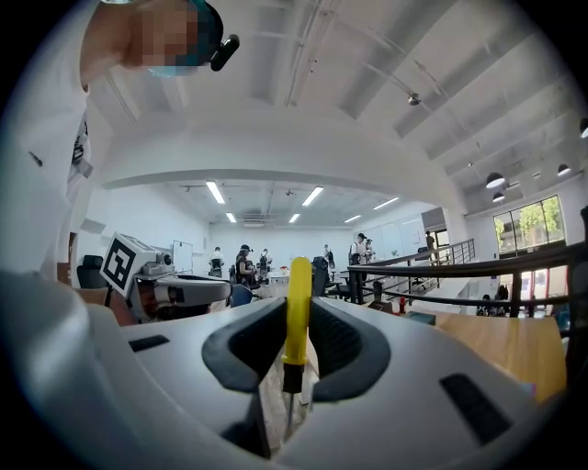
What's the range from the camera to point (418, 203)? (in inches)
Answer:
161.8 in.
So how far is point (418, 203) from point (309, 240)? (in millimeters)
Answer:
4545 mm.
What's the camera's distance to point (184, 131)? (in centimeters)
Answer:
127.9 cm.
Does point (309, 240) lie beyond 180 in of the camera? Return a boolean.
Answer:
True
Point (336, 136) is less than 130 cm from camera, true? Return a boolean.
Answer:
False
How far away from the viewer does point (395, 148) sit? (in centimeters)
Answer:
239.9 cm.
